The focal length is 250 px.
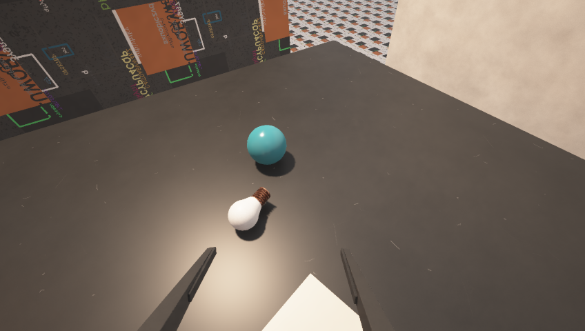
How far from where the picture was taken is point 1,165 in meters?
0.311

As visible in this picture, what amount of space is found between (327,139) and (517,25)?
38.9cm

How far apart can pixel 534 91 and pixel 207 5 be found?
648 millimetres

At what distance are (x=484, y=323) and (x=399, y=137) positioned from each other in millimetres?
194

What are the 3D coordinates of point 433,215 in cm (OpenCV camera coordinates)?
(12.7, 4.5, 22.8)

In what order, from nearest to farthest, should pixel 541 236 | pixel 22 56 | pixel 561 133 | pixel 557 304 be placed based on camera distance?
pixel 557 304, pixel 541 236, pixel 561 133, pixel 22 56

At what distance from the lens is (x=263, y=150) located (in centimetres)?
25.6

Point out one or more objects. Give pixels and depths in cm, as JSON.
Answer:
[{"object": "bulb", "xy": [248, 210], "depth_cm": 21.4}, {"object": "ball", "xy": [266, 145], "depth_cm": 25.5}]

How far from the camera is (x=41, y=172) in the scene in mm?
297

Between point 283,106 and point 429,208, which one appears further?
point 283,106

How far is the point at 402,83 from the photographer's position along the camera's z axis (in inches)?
15.42

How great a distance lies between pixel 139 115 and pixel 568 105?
0.657m

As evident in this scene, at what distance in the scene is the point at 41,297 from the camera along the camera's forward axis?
19.8cm

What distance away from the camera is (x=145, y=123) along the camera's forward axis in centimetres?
35.5

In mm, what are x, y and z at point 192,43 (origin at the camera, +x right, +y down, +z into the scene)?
(-232, -283, 584)

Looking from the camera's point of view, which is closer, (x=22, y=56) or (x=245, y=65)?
(x=22, y=56)

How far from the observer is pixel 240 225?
212 millimetres

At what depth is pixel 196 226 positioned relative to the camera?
23.4cm
